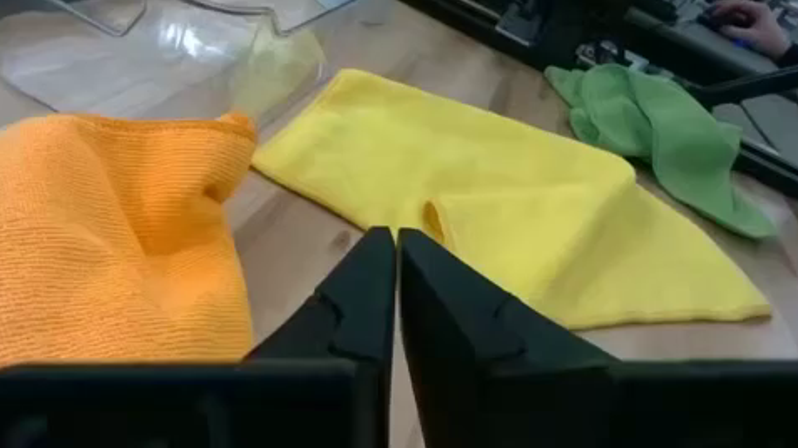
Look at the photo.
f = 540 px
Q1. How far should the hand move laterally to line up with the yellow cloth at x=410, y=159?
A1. 0.027 m right, roughly.

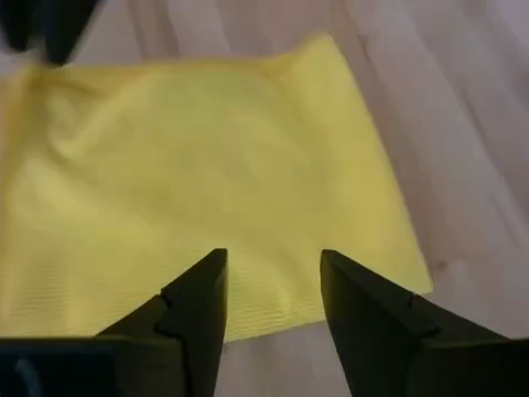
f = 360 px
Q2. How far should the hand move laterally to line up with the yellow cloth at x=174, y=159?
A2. 0.047 m left, roughly.

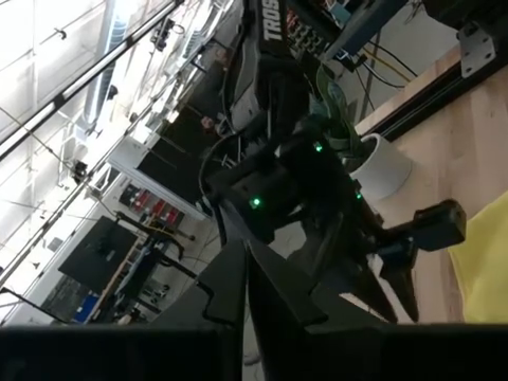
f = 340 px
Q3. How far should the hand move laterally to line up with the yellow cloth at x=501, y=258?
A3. 0.286 m right, roughly.

